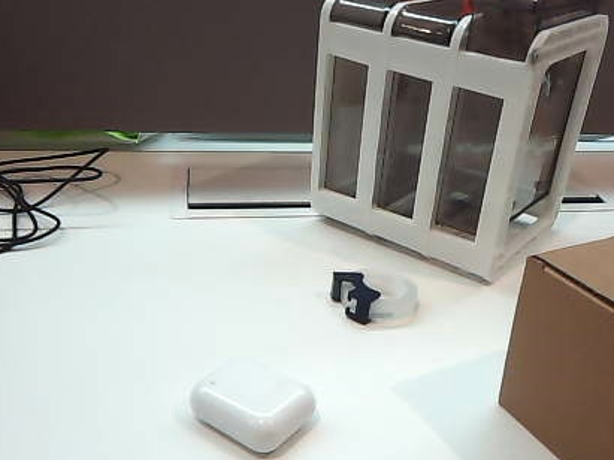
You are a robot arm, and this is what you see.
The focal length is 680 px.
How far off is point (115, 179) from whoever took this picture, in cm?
60.7cm
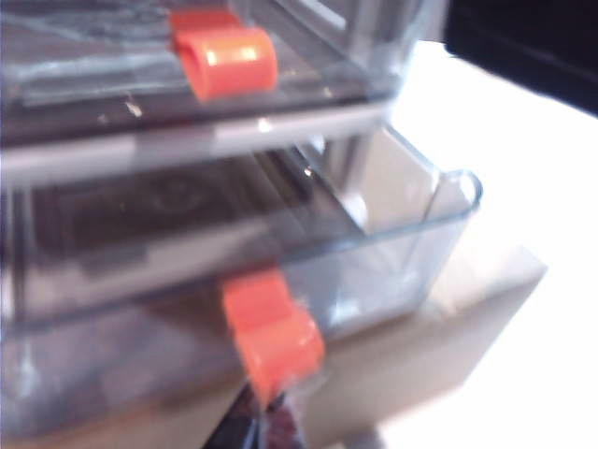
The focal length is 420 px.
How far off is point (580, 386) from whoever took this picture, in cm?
22.9cm
